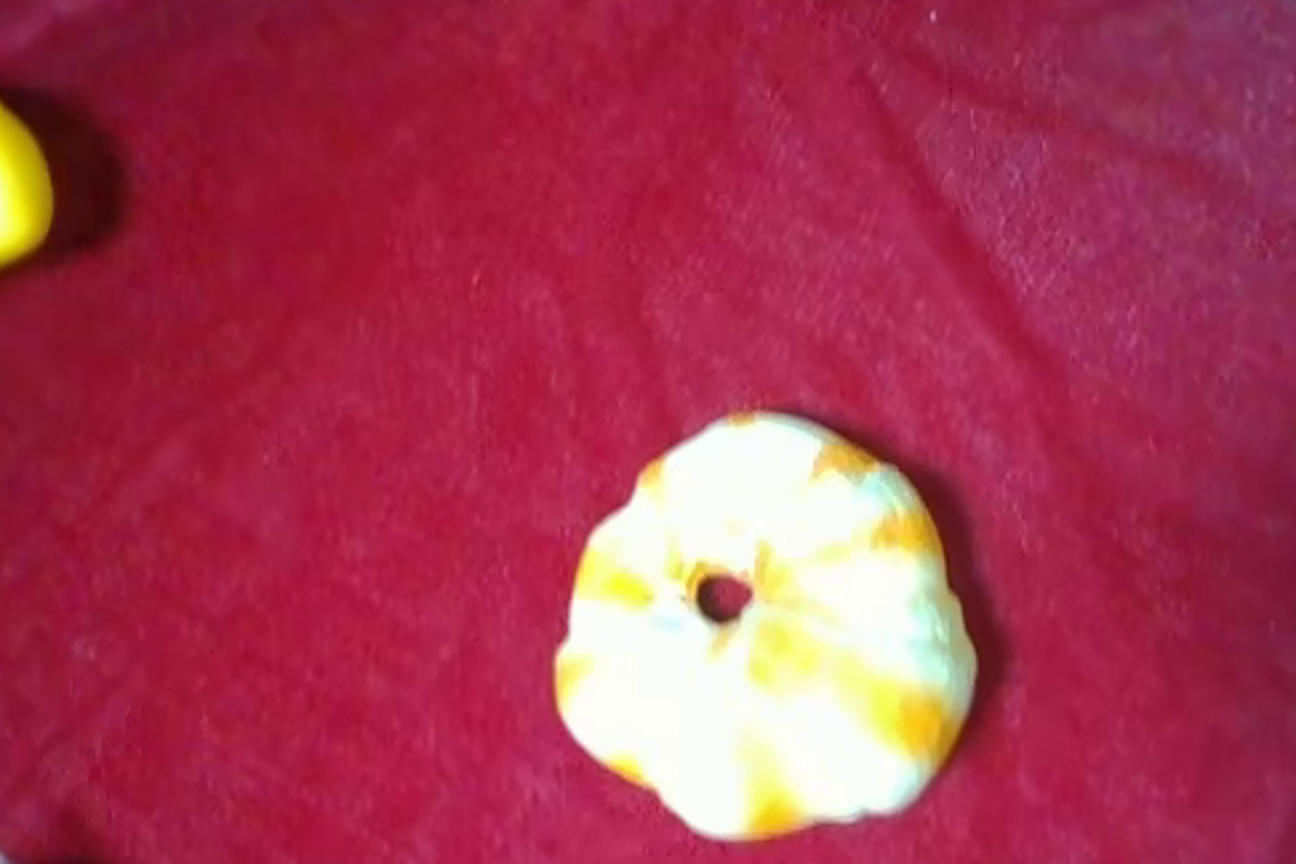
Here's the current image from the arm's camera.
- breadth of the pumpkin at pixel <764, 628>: 11.1 centimetres.
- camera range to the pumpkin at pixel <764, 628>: 40.7 centimetres.
